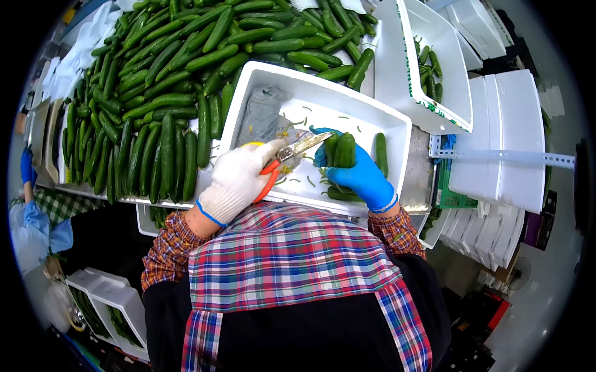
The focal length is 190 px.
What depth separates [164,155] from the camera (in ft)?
1.171

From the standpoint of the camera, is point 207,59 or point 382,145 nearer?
point 207,59

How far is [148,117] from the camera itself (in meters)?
0.353

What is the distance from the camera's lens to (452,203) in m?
0.594

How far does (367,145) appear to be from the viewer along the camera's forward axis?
1.657 ft

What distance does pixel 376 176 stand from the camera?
0.962 ft

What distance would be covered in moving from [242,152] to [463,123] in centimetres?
58.1

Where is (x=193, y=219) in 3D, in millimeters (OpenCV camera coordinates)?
(-161, 48, 258)

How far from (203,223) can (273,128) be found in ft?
0.815

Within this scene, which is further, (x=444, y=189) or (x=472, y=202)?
(x=472, y=202)

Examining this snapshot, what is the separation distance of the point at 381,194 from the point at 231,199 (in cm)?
23.5

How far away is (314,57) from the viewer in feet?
1.365

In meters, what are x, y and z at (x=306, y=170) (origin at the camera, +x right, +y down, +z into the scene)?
(0.022, -0.043, 0.474)

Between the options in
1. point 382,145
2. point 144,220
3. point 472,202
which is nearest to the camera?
point 382,145

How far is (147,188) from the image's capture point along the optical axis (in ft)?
1.224

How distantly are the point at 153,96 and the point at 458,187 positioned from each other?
37.86 inches

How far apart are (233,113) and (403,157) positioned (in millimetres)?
400

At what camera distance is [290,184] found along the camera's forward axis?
46.6cm

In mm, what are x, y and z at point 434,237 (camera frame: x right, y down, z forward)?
(1024, 377, 1130)

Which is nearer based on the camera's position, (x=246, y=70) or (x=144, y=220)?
(x=246, y=70)

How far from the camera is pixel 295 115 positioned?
452 millimetres

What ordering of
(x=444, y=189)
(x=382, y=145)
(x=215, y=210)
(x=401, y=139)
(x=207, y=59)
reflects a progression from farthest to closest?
(x=444, y=189) → (x=382, y=145) → (x=401, y=139) → (x=207, y=59) → (x=215, y=210)

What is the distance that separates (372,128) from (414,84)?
0.185 m
